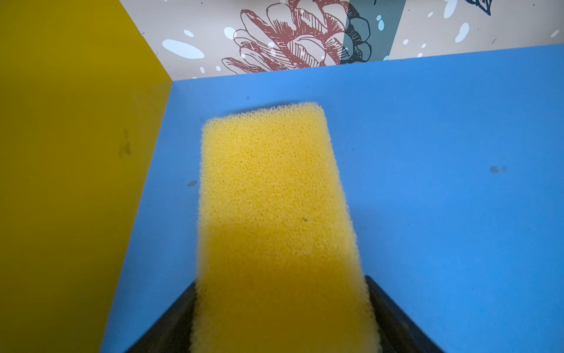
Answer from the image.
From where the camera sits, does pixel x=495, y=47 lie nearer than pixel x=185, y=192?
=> No.
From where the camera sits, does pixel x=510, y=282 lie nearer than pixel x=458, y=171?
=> Yes.
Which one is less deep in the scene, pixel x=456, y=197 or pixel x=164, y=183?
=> pixel x=456, y=197
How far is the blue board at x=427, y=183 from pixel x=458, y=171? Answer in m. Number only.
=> 0.020
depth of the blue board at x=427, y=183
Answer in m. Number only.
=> 0.116
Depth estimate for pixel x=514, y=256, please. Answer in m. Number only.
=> 0.098
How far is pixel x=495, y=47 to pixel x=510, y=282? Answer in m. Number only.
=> 0.467
